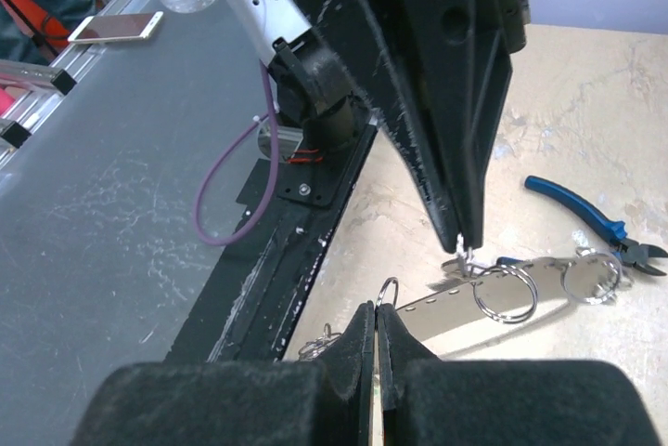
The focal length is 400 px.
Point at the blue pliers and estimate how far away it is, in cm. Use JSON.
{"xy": [633, 253], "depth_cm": 36.7}
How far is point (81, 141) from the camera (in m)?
0.570
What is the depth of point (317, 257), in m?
0.431
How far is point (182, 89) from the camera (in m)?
0.592
